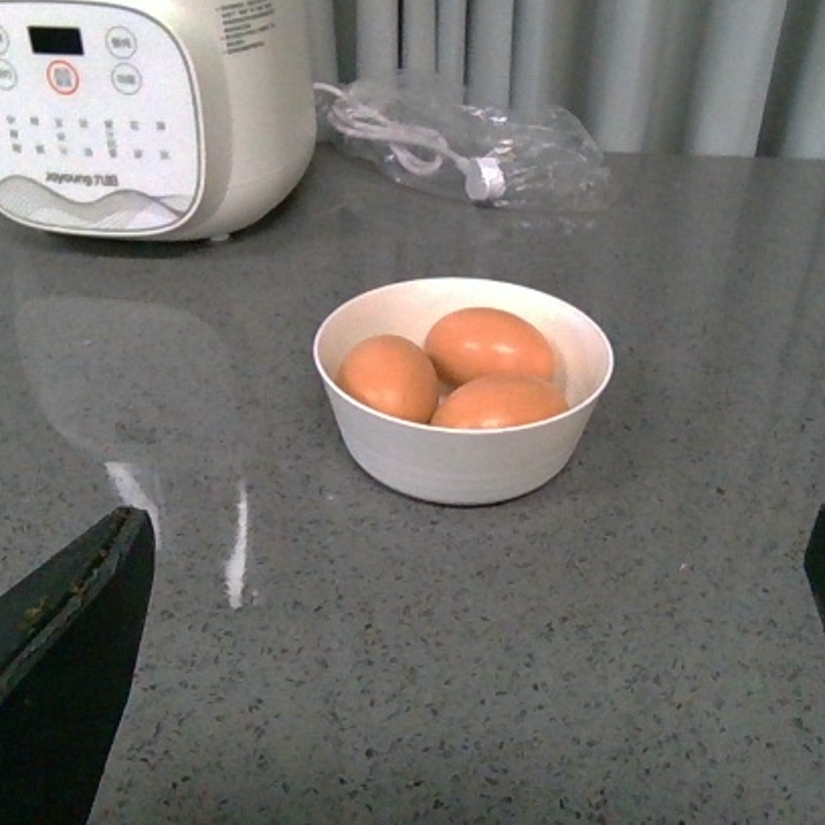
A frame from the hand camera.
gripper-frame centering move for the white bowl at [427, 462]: 0.1 centimetres to the right and 11.1 centimetres down.
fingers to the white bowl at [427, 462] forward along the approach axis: 15.6 centimetres.
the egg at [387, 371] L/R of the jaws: Left.
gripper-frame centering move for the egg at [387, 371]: 1.4 centimetres to the left and 9.5 centimetres down.
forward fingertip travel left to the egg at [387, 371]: 19.3 centimetres.
